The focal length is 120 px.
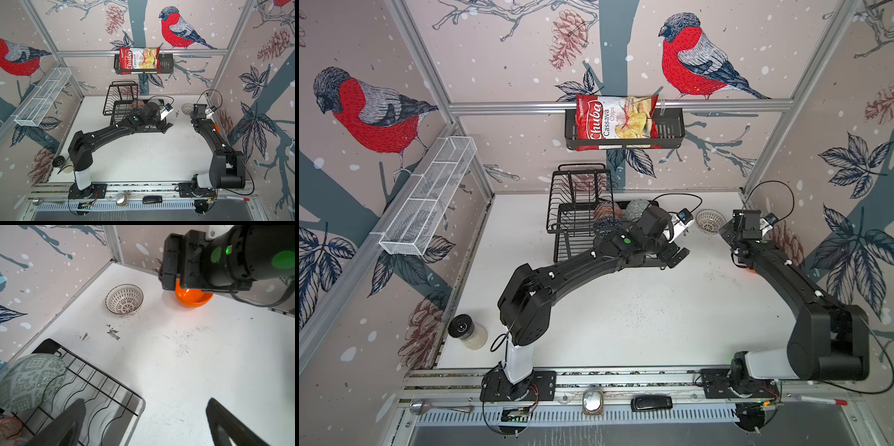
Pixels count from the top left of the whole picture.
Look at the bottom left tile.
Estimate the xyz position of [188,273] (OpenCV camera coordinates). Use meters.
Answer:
(0.054, -0.077, 0.167)

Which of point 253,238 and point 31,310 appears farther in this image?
point 31,310

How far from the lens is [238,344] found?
343 millimetres

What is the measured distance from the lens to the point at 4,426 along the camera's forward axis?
22.3 cm

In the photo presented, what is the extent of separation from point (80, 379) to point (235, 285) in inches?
14.35

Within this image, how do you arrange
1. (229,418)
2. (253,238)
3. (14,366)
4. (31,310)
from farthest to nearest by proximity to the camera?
(31,310) > (14,366) > (253,238) > (229,418)

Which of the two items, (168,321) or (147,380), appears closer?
(147,380)

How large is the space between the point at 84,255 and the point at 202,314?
0.49 metres

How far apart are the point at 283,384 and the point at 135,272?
54.9 cm

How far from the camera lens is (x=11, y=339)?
374mm

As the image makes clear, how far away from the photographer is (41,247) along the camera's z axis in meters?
0.36

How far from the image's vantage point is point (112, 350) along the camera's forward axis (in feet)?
1.17

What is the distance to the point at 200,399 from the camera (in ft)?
0.95

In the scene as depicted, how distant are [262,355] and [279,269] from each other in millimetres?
309

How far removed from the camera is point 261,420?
0.27m

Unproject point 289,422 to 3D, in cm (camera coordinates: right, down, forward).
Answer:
(28.5, 16.4, 26.1)

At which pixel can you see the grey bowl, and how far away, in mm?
(29, 382), 288 mm

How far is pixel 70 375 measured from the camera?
12.71 inches
